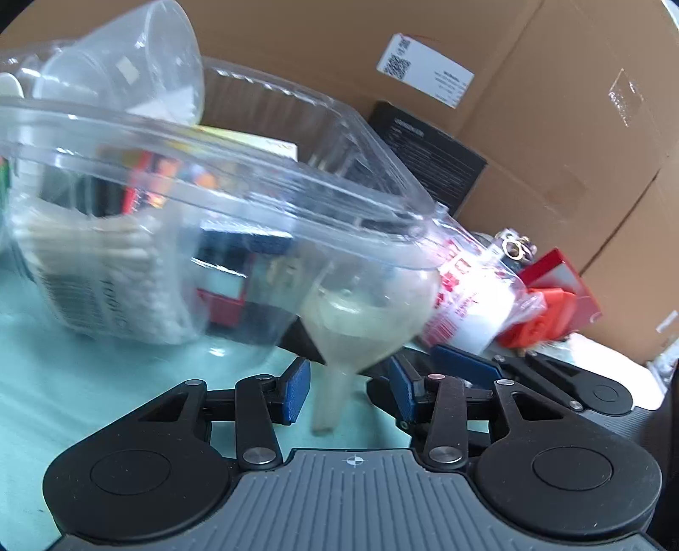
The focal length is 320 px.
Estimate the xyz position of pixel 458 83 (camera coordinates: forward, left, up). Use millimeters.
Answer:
(234, -97, 188)

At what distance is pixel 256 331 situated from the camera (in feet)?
0.563

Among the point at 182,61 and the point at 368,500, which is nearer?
the point at 368,500

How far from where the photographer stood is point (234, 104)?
21.2 cm

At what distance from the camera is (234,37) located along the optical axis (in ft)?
0.616

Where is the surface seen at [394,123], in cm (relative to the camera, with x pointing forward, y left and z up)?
(21.9, -3.2, 12.7)

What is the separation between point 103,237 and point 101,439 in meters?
0.067

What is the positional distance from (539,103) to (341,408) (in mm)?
334

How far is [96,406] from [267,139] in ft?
0.708

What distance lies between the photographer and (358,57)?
8.48 inches

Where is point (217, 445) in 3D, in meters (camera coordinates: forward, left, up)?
(0.123, 0.062, -0.071)

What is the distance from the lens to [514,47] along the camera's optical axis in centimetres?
20.4

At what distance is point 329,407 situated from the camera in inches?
6.12

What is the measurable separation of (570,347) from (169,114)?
53.9 cm

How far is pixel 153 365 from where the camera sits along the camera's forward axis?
0.437ft

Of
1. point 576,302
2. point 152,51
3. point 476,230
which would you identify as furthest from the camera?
point 476,230

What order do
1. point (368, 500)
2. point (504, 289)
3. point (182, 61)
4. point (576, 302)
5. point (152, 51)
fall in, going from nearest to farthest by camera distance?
point (368, 500)
point (152, 51)
point (182, 61)
point (504, 289)
point (576, 302)

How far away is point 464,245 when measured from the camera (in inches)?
9.78

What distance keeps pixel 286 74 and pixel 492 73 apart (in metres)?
0.187

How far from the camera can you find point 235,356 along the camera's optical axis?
16.2cm

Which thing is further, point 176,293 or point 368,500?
point 176,293

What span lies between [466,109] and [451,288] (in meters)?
0.174

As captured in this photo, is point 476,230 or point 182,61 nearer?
point 182,61
